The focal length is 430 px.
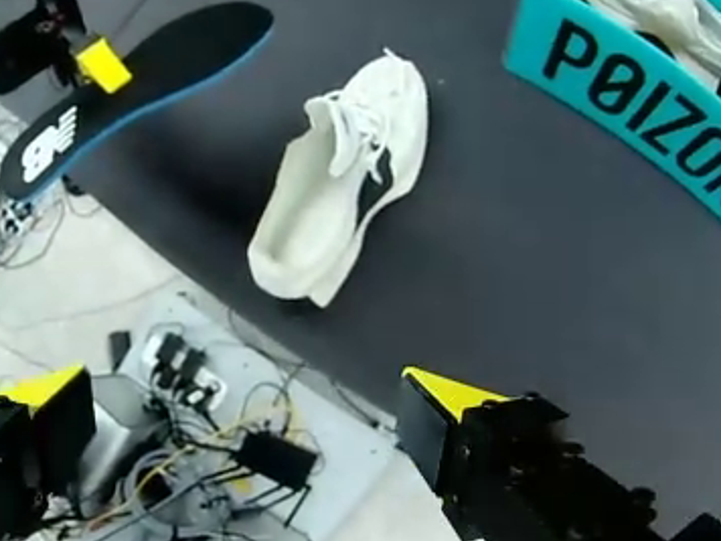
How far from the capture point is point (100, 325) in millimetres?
1289

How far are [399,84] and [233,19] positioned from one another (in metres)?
0.183

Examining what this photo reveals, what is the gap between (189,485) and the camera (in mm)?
1016

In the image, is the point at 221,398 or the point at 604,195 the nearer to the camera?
the point at 604,195

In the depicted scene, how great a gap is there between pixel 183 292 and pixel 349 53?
958 mm

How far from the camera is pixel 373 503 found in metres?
1.098

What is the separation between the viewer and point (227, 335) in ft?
3.718

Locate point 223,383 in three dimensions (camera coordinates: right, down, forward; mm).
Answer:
(-359, 316, 1102)

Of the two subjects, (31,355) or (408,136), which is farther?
(31,355)

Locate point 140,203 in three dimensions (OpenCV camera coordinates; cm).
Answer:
(-28.2, -8.5, 49.8)

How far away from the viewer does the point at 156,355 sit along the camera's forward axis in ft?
3.598

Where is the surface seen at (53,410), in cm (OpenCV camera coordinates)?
(-6.1, 3.2, 6.9)

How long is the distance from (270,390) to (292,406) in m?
0.074

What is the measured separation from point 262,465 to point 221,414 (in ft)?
0.597

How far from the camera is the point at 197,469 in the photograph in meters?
1.039

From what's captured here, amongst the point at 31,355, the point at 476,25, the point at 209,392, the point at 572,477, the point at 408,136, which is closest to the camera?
the point at 572,477

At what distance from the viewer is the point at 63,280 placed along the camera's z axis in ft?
4.360

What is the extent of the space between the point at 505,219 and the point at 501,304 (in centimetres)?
9.0

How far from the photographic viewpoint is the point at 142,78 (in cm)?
25.6

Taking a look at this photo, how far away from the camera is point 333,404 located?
3.583 feet

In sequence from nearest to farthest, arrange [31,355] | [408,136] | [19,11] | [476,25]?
[19,11] < [408,136] < [476,25] < [31,355]

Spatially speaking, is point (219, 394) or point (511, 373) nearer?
point (511, 373)

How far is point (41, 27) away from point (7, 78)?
5.7 centimetres
